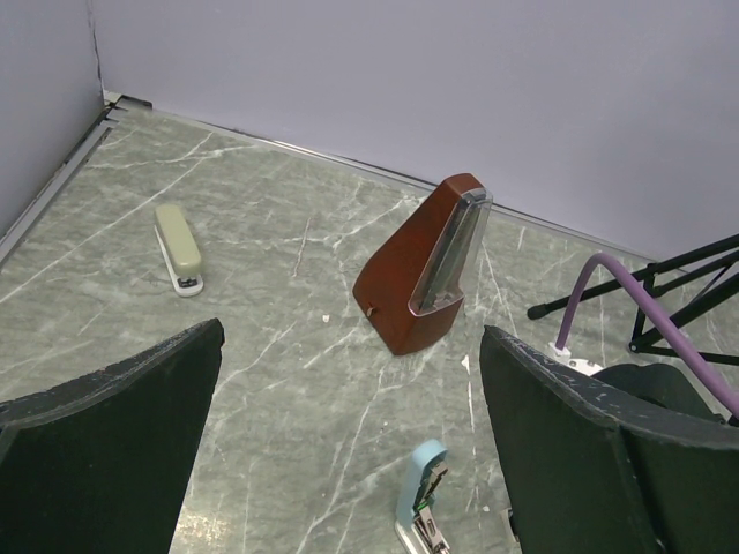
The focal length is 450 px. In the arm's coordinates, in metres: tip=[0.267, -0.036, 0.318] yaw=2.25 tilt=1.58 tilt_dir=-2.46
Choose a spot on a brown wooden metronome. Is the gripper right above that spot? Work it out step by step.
Brown wooden metronome: pixel (409, 294)
Going straight down, the gripper lands at: (241, 526)
Error right in the image ≈ 0.124 m
Error up in the image ≈ 0.212 m
Image right, in the arm's axes = (cos(yaw), sin(yaw)) = (cos(2.25), sin(2.25)) = (-0.628, 0.778)
Image up, in the arm's axes = (-sin(yaw), cos(yaw)) = (-0.778, -0.628)
Move = error right · image right + error up · image up = 0.124 · (-0.628, 0.778) + 0.212 · (-0.778, -0.628) = (-0.243, -0.037) m
Goal = tip + move = (0.267, -0.036) + (-0.243, -0.037) = (0.024, -0.073) m
Length of the move = √((-0.243)² + (-0.037)²) = 0.246 m
Lined up (within 0.02 m)? 0.246 ≥ 0.02, so no
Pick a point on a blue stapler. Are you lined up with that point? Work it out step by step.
Blue stapler: pixel (417, 530)
Going straight down, the gripper lands at: (241, 526)
Error right in the image ≈ 0.145 m
Error up in the image ≈ 0.003 m
Image right, in the arm's axes = (cos(yaw), sin(yaw)) = (cos(2.25), sin(2.25)) = (-0.628, 0.778)
Image up, in the arm's axes = (-sin(yaw), cos(yaw)) = (-0.778, -0.628)
Move = error right · image right + error up · image up = 0.145 · (-0.628, 0.778) + 0.003 · (-0.778, -0.628) = (-0.093, 0.111) m
Goal = tip + move = (0.267, -0.036) + (-0.093, 0.111) = (0.174, 0.075) m
Length of the move = √((-0.093)² + 0.111²) = 0.145 m
Lined up (within 0.02 m)? 0.145 ≥ 0.02, so no
